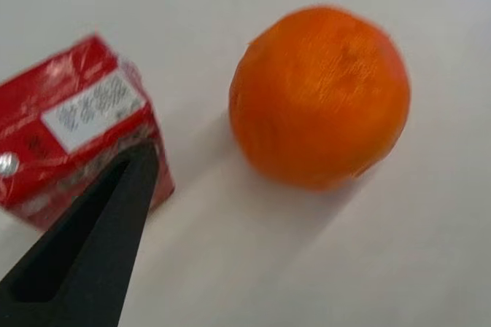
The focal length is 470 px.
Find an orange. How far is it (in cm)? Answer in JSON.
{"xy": [320, 95], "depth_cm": 17.0}
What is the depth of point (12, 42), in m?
0.23
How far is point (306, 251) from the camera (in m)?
0.22
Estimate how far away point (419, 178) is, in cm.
24.5
